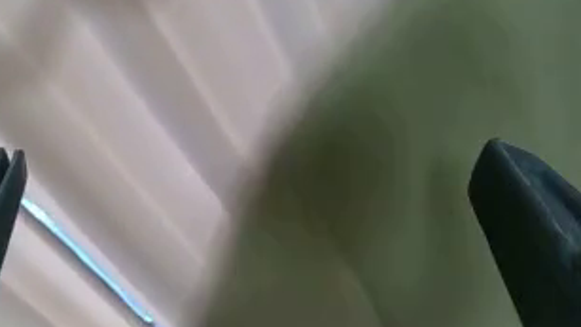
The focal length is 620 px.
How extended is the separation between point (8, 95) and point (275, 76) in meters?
0.335

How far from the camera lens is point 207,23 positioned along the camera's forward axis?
2.308ft

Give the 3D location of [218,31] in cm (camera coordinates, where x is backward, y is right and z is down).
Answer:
(-72.0, -8.5, -15.4)

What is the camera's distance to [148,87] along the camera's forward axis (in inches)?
27.57

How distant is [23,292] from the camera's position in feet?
2.402

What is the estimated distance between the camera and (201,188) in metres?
0.823

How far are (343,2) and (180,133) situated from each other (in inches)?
10.23

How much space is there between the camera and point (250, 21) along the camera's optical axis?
734mm

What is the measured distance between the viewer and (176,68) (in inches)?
28.05

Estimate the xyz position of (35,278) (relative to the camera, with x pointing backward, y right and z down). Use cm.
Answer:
(-73.6, -32.1, 14.5)

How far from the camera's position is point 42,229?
2.302ft

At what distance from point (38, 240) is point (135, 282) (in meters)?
0.162

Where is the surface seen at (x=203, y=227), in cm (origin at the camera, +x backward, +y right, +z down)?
(-85.9, -12.3, 9.0)

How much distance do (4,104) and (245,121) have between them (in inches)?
12.44

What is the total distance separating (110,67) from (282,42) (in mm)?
222

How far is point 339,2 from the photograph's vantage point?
79.2 cm

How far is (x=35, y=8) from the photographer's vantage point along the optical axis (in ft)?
1.860
